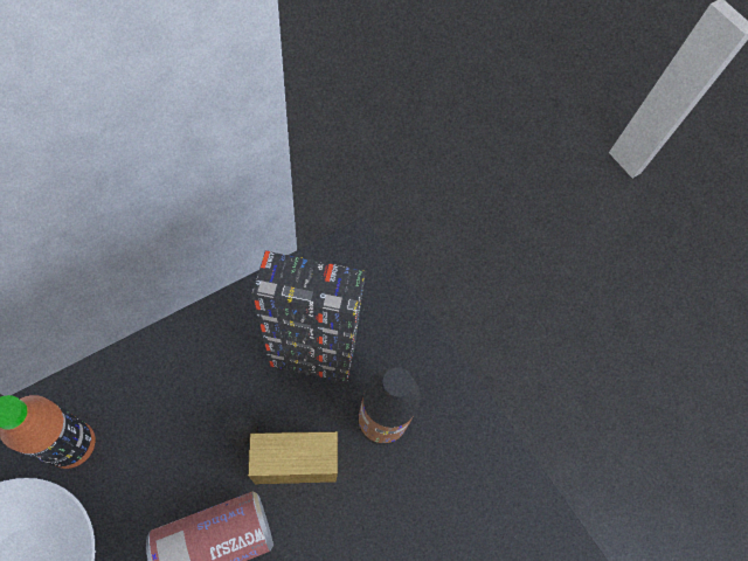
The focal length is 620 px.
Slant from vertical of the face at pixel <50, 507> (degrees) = 51
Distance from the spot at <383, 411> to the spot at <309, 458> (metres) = 0.11
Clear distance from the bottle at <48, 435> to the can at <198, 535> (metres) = 0.12
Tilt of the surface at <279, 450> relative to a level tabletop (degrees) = 0
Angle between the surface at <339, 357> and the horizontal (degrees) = 90
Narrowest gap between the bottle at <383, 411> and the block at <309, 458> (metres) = 0.03
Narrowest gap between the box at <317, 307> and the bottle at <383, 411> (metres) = 0.04
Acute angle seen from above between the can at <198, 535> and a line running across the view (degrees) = 21
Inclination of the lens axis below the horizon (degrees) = 64
